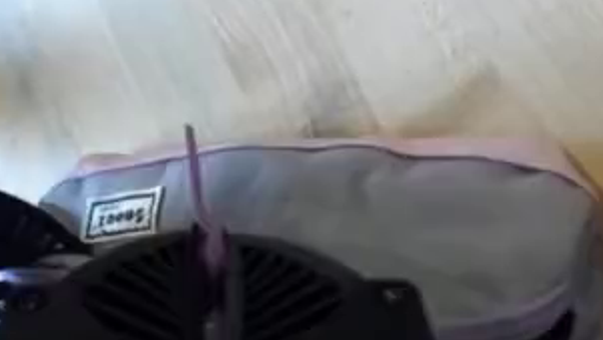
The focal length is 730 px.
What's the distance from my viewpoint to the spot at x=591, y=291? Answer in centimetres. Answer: About 21.5 cm.
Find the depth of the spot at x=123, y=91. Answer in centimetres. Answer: About 34.6 cm.
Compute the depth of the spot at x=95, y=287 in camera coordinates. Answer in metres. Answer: About 0.153 m.
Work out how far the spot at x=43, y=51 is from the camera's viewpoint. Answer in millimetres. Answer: About 369 mm.
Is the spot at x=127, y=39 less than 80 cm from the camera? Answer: Yes.
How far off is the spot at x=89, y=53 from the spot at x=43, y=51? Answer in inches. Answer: About 1.3 in.
